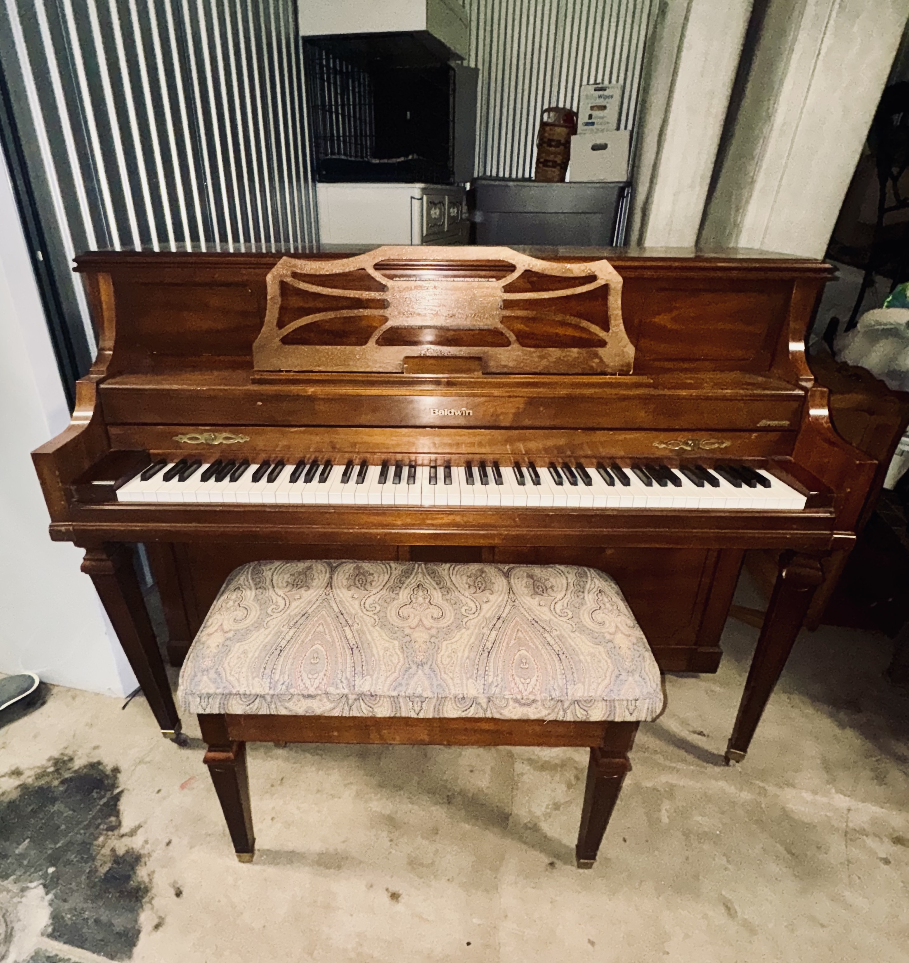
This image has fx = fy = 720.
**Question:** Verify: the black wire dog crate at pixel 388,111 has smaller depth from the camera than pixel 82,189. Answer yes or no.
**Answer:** no

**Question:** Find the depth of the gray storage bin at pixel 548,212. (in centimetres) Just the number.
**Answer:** 239.4

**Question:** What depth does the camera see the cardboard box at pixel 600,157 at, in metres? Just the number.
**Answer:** 2.658

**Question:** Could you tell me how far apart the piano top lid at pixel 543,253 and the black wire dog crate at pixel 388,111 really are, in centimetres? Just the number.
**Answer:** 143.5

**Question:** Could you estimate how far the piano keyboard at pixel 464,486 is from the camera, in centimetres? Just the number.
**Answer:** 128.3

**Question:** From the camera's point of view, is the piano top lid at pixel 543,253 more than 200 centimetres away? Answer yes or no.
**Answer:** no

